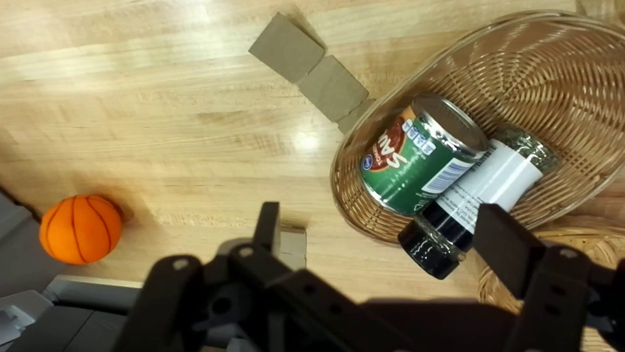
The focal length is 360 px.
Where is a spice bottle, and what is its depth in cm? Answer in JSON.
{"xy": [519, 159], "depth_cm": 25.6}
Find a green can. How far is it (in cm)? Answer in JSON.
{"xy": [432, 143], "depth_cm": 24.2}
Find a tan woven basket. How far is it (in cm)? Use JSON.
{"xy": [587, 232], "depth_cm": 32.3}
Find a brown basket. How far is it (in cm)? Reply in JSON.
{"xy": [530, 72], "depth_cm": 26.6}
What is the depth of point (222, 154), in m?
0.39
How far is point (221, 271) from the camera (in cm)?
11.0
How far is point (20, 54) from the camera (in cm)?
36.7
